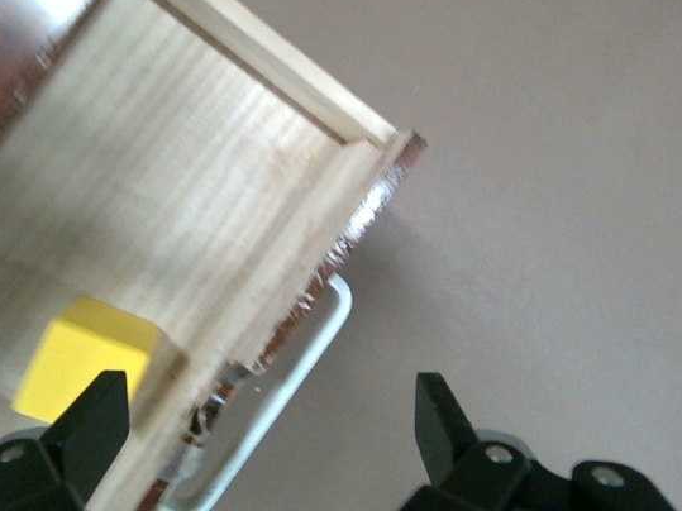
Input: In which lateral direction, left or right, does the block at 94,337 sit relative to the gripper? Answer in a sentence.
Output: Relative to the gripper, the block at 94,337 is on the left.
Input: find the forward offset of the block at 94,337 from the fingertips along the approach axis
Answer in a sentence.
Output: Ignoring sideways offset, the block at 94,337 is ahead of the fingertips along the approach axis by 0.074 m.
